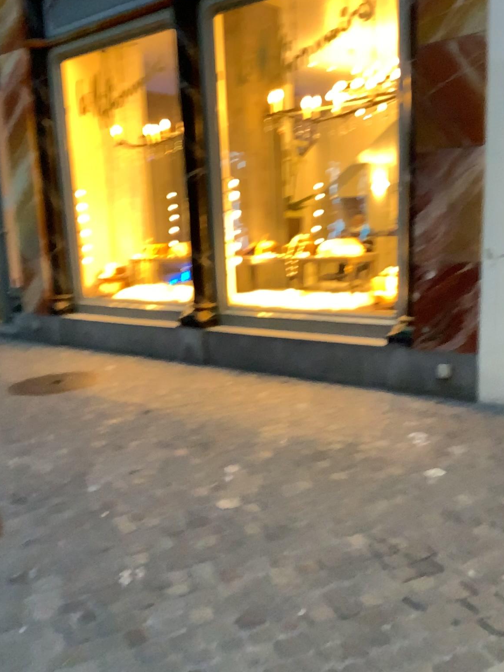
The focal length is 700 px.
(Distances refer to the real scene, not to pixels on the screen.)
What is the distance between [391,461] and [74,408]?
2330mm

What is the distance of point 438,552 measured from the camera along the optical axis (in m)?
2.54

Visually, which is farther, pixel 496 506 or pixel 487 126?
pixel 487 126

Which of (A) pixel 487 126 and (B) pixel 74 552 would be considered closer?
(B) pixel 74 552

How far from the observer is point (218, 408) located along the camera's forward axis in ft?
15.1

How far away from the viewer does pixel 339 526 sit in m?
2.81

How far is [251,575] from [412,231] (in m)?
3.07

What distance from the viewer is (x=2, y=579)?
260 centimetres

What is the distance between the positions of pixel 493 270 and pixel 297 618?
2.83 meters

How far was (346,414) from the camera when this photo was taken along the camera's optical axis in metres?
4.29

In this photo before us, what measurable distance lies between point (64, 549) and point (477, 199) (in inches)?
123

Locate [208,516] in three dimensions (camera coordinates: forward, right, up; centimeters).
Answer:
(299, -19, -78)

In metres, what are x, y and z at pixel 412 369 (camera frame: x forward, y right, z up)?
(4.84, 1.11, -0.23)

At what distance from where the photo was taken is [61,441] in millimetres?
4166

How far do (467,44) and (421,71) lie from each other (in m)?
0.33

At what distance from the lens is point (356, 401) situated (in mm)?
4557

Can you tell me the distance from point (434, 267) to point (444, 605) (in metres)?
2.82

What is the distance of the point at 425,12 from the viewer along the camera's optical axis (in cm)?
439

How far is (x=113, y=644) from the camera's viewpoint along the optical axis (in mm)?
2128

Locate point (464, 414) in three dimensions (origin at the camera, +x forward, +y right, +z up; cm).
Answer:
(421, 128, -48)
